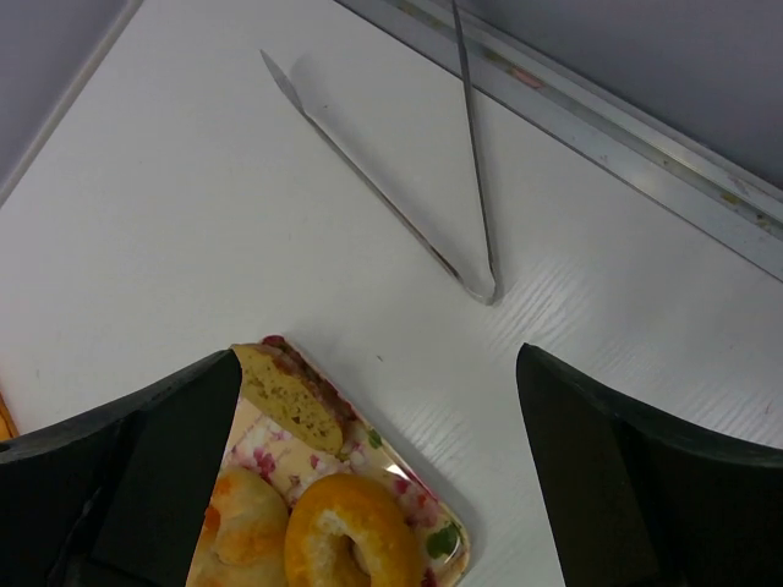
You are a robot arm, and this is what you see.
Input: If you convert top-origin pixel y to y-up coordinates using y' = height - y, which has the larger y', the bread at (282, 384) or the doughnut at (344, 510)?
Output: the bread
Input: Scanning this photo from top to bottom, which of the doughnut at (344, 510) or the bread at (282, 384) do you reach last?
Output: the doughnut
